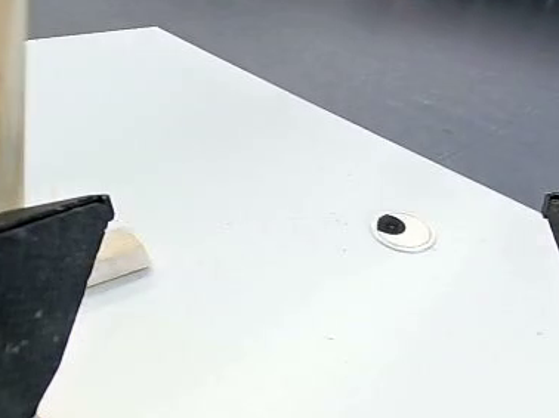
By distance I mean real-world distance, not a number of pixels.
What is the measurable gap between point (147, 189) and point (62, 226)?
1.163ft

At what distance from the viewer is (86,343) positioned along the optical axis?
28.5 centimetres

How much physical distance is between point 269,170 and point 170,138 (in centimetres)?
13.0

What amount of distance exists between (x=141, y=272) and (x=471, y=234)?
274 millimetres

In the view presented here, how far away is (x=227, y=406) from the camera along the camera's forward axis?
0.25 meters

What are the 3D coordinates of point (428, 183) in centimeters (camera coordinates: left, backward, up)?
(-15.4, -45.0, 2.6)

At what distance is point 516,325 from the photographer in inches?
12.05

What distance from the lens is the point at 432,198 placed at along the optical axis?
1.405 feet

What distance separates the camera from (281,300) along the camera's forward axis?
1.054 ft

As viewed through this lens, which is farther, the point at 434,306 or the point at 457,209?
the point at 457,209

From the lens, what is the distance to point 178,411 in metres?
0.25

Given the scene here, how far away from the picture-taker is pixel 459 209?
1.362ft

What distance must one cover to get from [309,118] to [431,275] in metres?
0.29

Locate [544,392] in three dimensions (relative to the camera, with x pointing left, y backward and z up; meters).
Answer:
(-0.160, -0.265, -0.111)

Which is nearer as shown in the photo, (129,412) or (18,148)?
(18,148)

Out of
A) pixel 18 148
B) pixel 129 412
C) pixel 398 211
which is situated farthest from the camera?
pixel 398 211

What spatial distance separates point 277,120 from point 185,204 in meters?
0.20

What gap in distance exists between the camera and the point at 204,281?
0.34 meters

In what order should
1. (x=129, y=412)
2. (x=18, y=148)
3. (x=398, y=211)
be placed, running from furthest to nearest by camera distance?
(x=398, y=211)
(x=129, y=412)
(x=18, y=148)

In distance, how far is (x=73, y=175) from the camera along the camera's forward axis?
1.470 feet

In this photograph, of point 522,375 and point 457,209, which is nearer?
point 522,375

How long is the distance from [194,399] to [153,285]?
0.318ft

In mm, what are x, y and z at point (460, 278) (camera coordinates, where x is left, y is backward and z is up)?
(-141, -342, -54)
